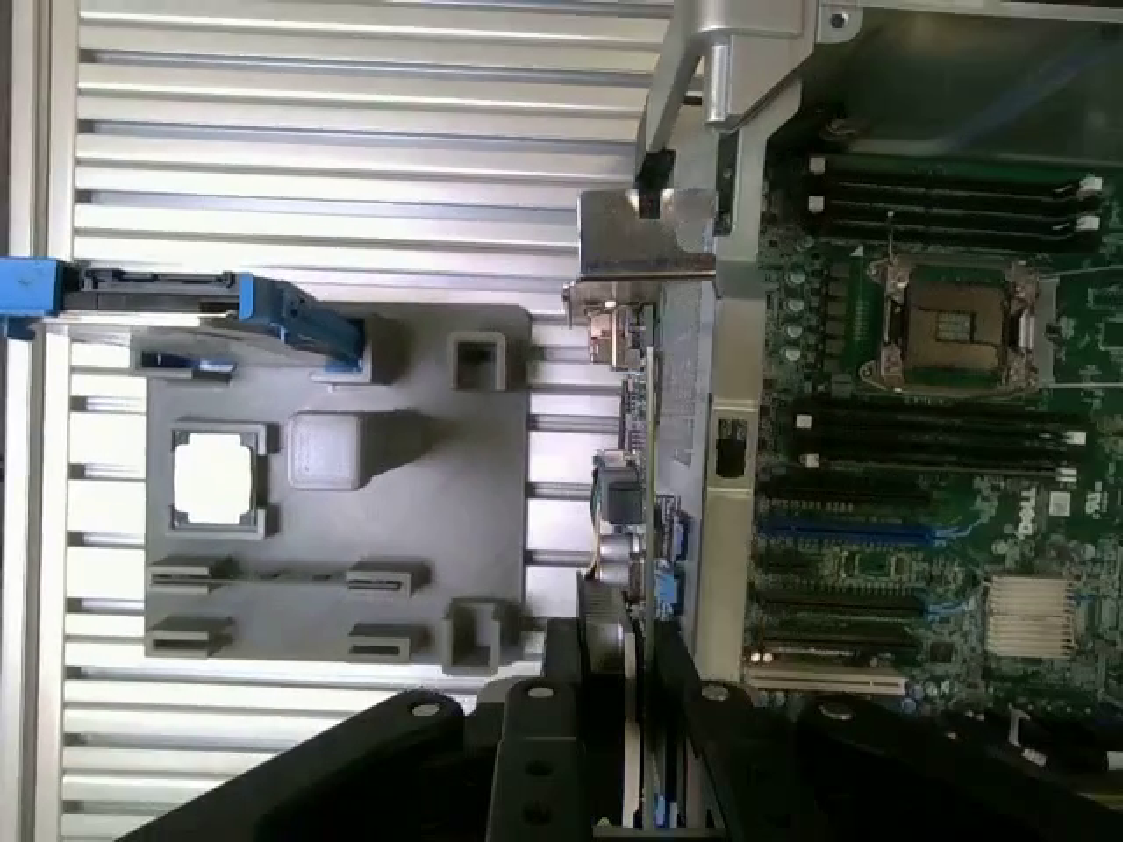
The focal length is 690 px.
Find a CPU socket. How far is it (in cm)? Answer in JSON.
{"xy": [965, 320], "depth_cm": 37.5}
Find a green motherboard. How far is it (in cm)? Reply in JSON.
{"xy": [937, 544], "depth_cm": 38.0}
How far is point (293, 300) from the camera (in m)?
0.265
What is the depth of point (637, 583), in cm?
14.4
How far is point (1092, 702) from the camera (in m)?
0.382
